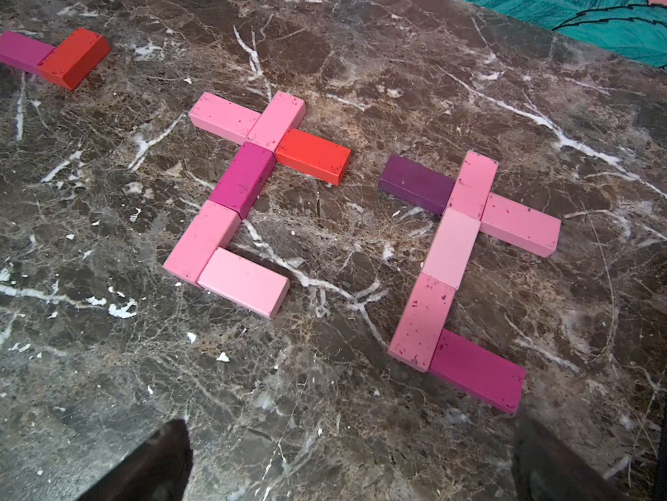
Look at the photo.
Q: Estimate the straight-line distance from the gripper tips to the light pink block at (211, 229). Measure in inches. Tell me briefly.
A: The light pink block at (211, 229) is 7.9 inches away.
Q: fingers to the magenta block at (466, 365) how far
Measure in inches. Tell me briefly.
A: Around 5.9 inches to the magenta block at (466, 365).
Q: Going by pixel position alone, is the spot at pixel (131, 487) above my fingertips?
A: No.
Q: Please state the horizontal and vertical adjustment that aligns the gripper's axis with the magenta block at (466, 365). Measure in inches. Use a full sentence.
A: The gripper should go 3.1 inches to the right and 3.0 inches down.
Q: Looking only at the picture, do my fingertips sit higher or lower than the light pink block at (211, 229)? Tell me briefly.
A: The fingertips are lower in the picture.
